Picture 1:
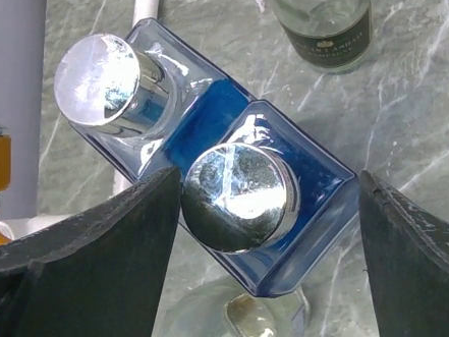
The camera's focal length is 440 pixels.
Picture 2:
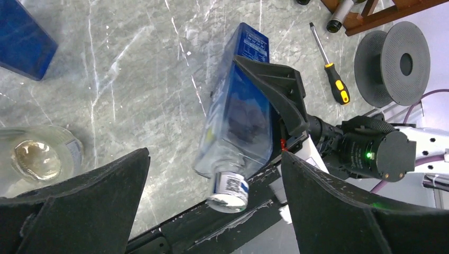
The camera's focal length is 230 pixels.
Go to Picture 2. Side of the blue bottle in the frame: left.
